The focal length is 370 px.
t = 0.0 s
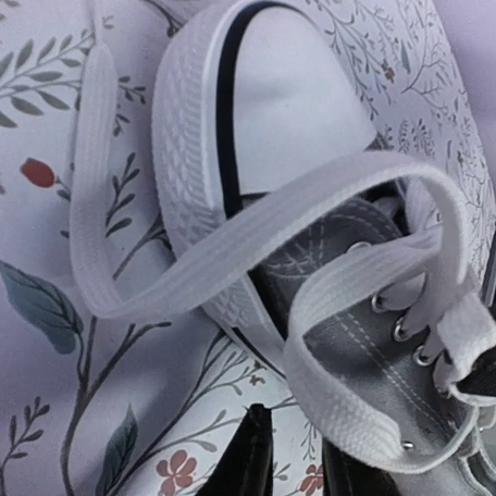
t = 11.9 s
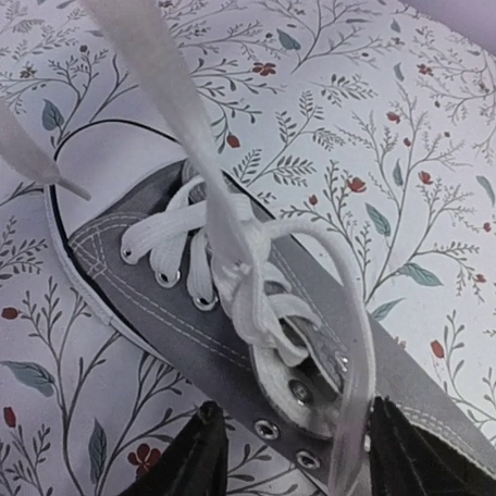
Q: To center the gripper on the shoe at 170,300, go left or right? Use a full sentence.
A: Relative to my fingers, the shoe at 170,300 is on my left.
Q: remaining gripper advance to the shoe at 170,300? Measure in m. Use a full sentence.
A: Ignoring sideways offset, the shoe at 170,300 is ahead of the fingertips along the tool axis by 0.04 m.
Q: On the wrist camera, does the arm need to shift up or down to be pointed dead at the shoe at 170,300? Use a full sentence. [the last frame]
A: In the camera picture, the vertical way to aim at the shoe at 170,300 is up.
